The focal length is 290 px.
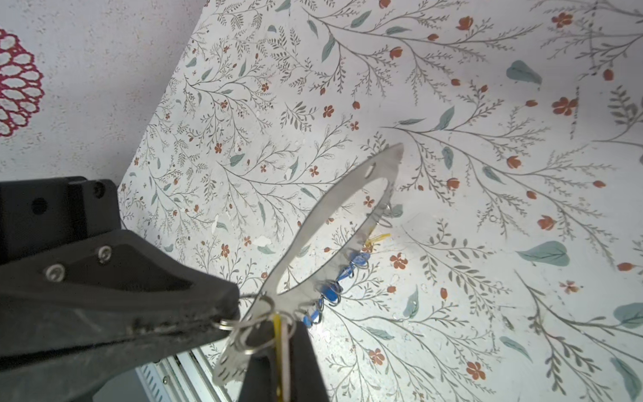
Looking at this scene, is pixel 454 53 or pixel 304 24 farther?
pixel 304 24

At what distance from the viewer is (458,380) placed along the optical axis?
29.4cm

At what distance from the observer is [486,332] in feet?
0.95

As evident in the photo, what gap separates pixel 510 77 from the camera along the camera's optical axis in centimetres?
30.3

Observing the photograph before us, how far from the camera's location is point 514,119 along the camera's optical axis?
11.73 inches

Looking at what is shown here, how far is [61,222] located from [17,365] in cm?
5.8

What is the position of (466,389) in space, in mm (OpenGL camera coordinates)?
(127, -157, -292)

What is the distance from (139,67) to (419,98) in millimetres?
579

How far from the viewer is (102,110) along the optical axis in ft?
1.79

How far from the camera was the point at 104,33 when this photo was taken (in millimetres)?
484

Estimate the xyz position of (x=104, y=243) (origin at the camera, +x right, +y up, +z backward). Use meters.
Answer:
(-0.097, -0.018, -0.118)

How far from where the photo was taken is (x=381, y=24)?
0.37 m

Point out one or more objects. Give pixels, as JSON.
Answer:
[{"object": "keyring", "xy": [366, 184]}]

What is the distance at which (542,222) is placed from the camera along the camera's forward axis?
281 millimetres

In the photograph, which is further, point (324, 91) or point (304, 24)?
point (304, 24)

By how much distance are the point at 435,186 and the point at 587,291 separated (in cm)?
13.5

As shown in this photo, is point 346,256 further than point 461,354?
Yes

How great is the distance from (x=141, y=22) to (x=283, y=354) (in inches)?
27.13
